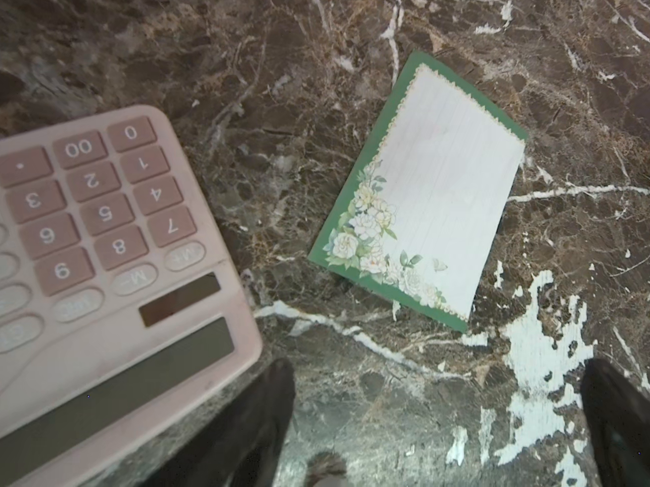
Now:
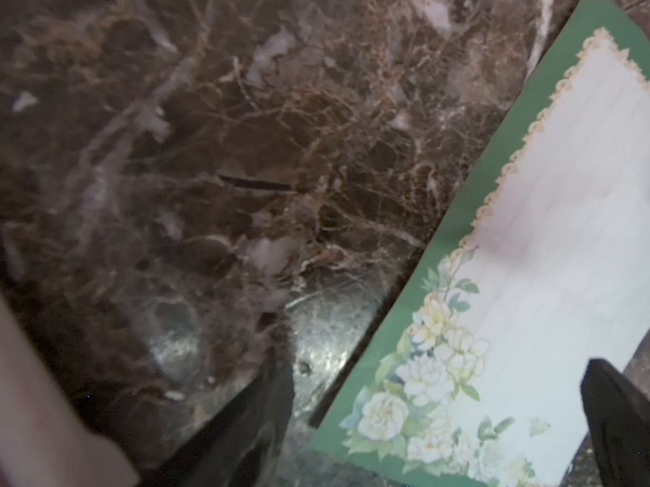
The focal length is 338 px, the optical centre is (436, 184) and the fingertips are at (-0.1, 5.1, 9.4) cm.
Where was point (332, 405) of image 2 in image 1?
[317, 238]
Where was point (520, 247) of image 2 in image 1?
[403, 159]
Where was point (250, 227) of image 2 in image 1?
[275, 150]
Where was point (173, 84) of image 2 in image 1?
[245, 95]
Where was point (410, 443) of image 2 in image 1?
[361, 260]
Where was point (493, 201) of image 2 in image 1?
[386, 139]
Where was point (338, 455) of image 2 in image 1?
[323, 265]
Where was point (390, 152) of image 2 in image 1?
[333, 119]
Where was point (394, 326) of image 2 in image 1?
[345, 198]
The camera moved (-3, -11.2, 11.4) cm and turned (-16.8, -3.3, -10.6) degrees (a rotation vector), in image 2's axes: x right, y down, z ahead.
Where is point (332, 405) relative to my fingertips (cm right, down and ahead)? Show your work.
Match in image 1: (317, 238)
Lens distortion: small
With the camera's turn undone = (317, 238) rotated by (16.8, 3.3, 10.6) degrees = (339, 118)
Shift in y = 118 - 405 = -287 px
Pixels from centre = 118 - 184 = -66 px
Depth = (focal length * move down - pixels from centre * move ahead) / shift = (338 * (-11.2) - (-66) * 11.4) / (-287) = (-3785.6 - (-752.4)) / (-287) = -3033.2 / (-287) = 10.6 cm
Right of the camera: about -3.3 cm
Down from the camera: about 6.5 cm
Offset = (right, down, depth) - fingertips = (-3.3, 6.5, 10.6) - (-0.1, 5.1, 9.4) = (-3.2, 1.4, 1.2) cm
Would the fingertips close on that exact spot? maybe
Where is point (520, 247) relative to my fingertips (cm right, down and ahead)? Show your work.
Match in image 1: (403, 159)
Lens distortion: small
With the camera's turn undone = (403, 159) rotated by (16.8, 3.3, 10.6) degrees = (436, 51)
Shift in y = 51 - 247 = -196 px
Pixels from centre = 51 - 184 = -133 px
Depth = (focal length * move down - pixels from centre * move ahead) / shift = (338 * (-11.2) - (-133) * 11.4) / (-196) = (-3785.6 - (-1516.2)) / (-196) = -2269.4 / (-196) = 11.6 cm
Right of the camera: about 2.9 cm
Down from the camera: about 2.0 cm
Offset = (right, down, depth) - fingertips = (2.9, 2.0, 11.6) - (-0.1, 5.1, 9.4) = (3.0, -3.1, 2.2) cm
Would the fingertips close on that exact spot? no
